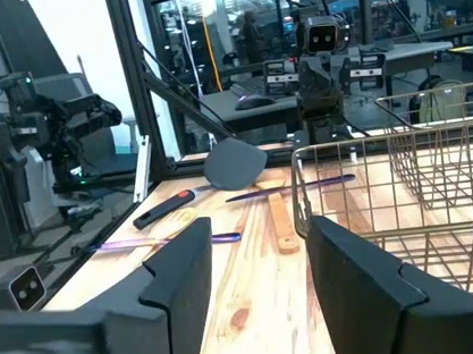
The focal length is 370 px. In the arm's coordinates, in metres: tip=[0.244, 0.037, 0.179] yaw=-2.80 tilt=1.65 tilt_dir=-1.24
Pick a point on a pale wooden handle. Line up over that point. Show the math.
Pale wooden handle: at (287, 242)
Where the gripper would land: below the image
Error right in the image ≈ 0.027 m
Error up in the image ≈ 0.329 m
Image right, in the arm's axes = (cos(yaw), sin(yaw)) = (cos(-2.80), sin(-2.80)) = (-0.942, -0.335)
Image up, in the arm's axes = (-sin(yaw), cos(yaw)) = (0.335, -0.942)
Move = error right × image right + error up × image up = 0.027 × (-0.942, -0.335) + 0.329 × (0.335, -0.942) = (0.085, -0.319) m
New position = tip + move = (0.244, 0.037) + (0.085, -0.319) = (0.329, -0.282) m
Length of the move = √(0.085² + (-0.319)²) = 0.330 m
Lined up before moving (within 0.02 m)? 0.330 ≥ 0.02, so no
